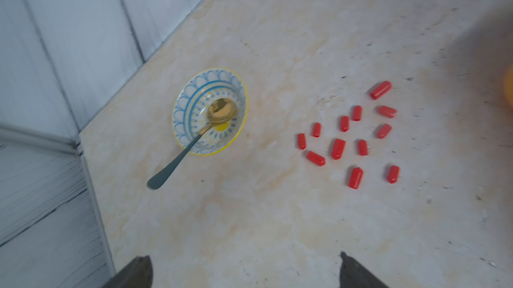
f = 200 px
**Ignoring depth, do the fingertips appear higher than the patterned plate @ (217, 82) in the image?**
No.

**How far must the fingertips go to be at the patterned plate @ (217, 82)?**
24.7cm in a straight line.

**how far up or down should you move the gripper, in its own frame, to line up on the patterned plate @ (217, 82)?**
The gripper should go 3.7cm up.

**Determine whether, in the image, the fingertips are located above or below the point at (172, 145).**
The fingertips appear below the point at (172, 145) in the image.

